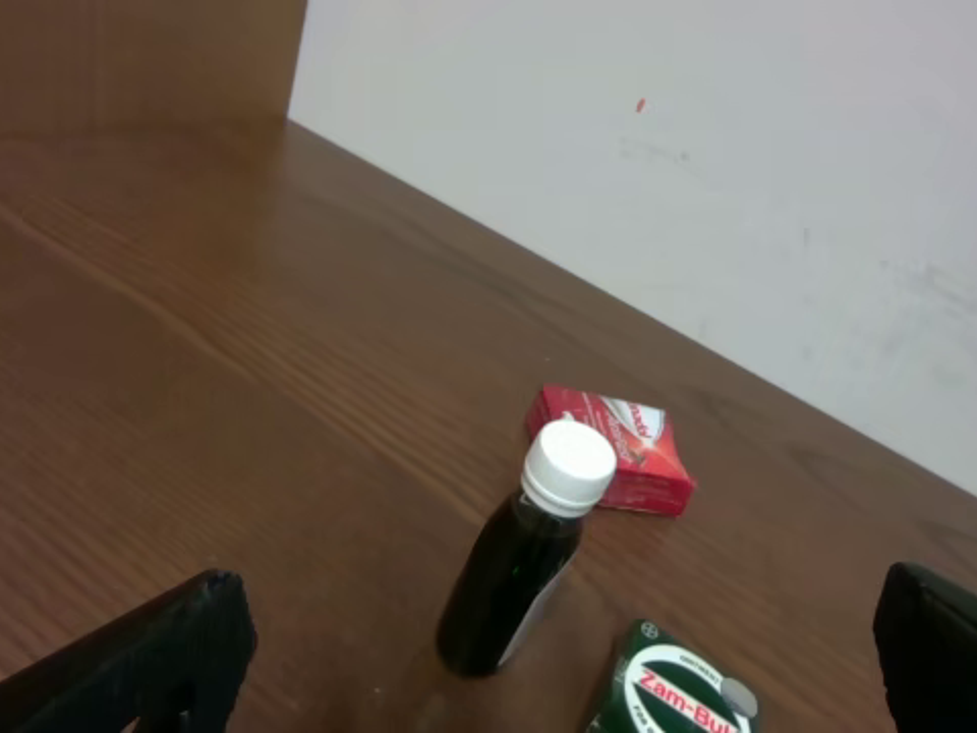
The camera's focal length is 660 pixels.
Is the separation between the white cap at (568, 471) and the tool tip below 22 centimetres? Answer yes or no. Yes.
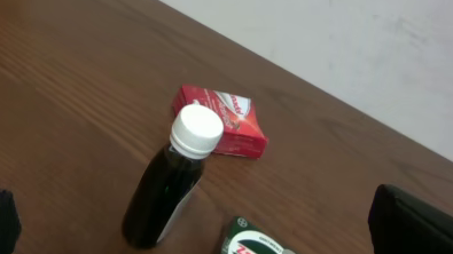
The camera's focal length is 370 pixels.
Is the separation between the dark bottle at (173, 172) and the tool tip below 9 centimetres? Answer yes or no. No.
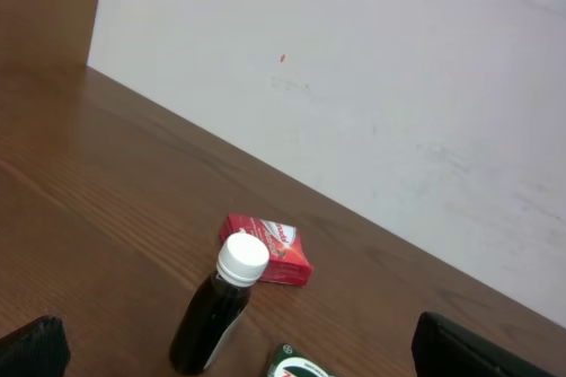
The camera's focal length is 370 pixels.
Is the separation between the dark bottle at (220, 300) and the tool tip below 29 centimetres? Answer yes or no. Yes.
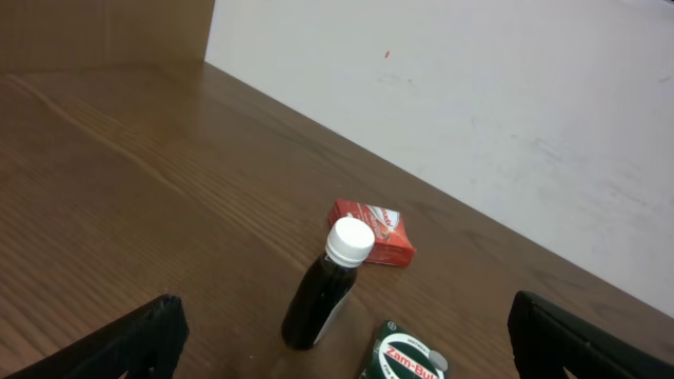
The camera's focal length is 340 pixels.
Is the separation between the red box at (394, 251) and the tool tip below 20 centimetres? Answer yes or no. No.
